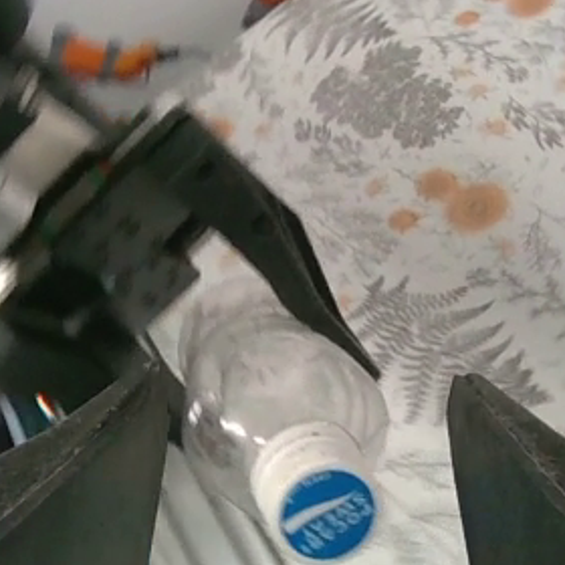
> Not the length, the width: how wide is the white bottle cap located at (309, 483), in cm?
2.8 centimeters
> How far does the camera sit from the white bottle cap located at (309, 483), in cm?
19.4 centimeters
